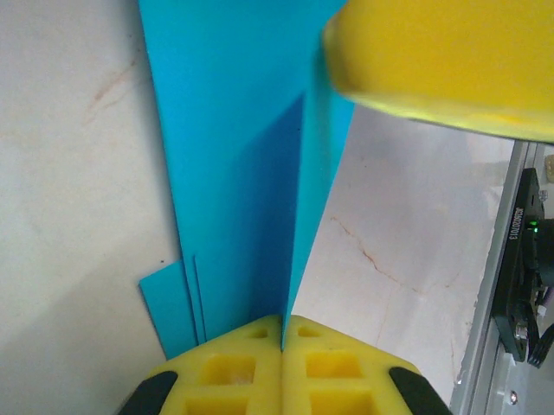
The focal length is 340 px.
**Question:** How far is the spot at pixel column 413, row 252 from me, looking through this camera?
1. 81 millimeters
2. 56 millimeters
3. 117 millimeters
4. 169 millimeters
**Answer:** 4

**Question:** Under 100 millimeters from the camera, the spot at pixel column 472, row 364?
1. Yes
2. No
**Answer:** 2

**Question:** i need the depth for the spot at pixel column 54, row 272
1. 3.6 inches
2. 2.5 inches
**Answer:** 2

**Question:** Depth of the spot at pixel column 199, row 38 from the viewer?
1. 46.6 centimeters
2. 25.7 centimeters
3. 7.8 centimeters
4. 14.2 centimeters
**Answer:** 3

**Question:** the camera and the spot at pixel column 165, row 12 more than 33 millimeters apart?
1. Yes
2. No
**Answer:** 1

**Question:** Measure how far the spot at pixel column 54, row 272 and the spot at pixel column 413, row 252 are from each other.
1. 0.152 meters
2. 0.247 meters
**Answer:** 1

